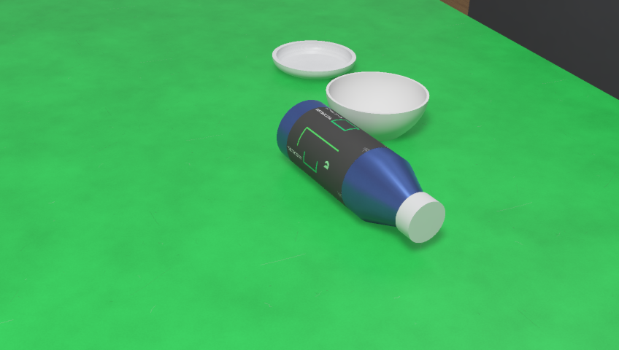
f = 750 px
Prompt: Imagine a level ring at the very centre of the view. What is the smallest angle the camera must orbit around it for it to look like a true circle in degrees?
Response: Approximately 60°.

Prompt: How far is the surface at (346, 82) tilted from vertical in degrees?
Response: Approximately 12°.

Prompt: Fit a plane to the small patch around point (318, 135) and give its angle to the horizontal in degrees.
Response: Approximately 41°.

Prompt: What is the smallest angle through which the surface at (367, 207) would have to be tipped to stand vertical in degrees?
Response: Approximately 5°.

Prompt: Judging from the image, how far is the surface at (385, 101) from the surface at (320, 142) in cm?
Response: Approximately 15 centimetres.

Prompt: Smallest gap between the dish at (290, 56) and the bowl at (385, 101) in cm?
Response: Approximately 6 centimetres.

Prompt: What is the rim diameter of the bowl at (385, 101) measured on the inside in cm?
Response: Approximately 8 centimetres.

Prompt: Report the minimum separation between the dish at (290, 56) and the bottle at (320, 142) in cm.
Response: Approximately 13 centimetres.

